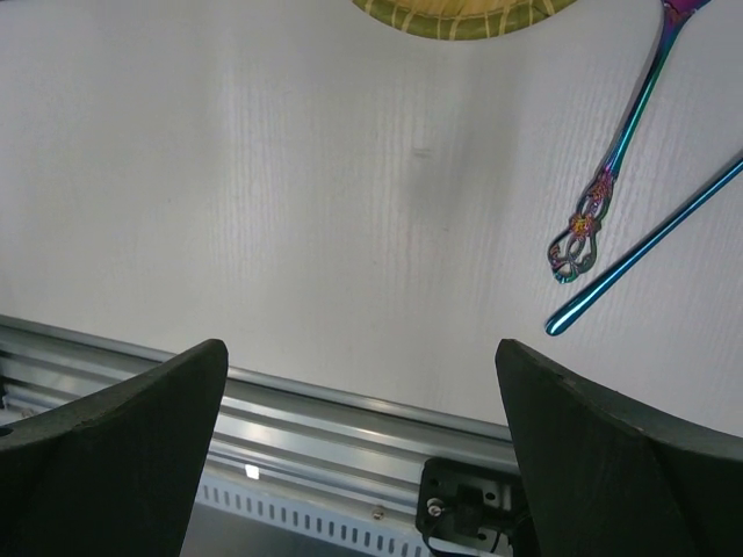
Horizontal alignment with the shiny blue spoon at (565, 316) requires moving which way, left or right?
right
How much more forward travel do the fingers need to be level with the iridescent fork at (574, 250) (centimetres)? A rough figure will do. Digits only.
10
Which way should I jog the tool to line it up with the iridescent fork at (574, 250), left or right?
right
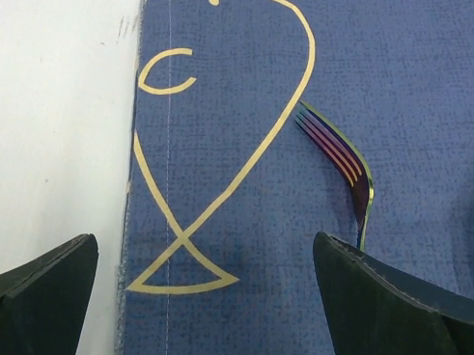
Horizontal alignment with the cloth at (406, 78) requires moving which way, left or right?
right
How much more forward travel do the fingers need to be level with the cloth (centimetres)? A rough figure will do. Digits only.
12
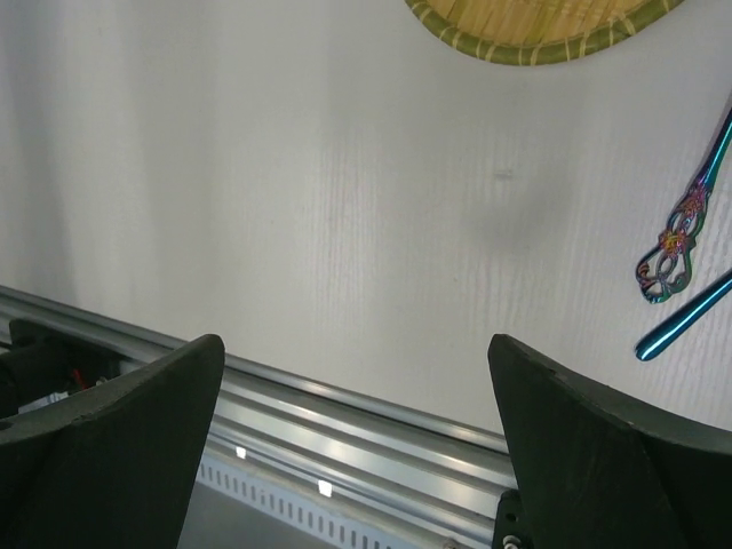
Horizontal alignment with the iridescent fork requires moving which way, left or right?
right
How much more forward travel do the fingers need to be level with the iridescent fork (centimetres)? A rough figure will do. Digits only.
8
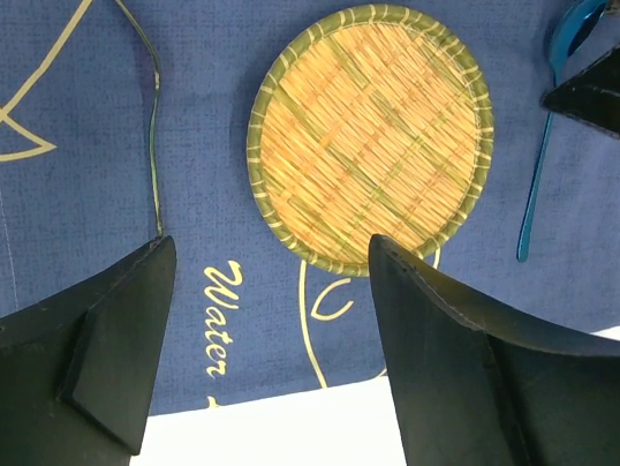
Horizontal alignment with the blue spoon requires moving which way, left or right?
right
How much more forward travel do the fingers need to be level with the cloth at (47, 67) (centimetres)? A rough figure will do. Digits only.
14
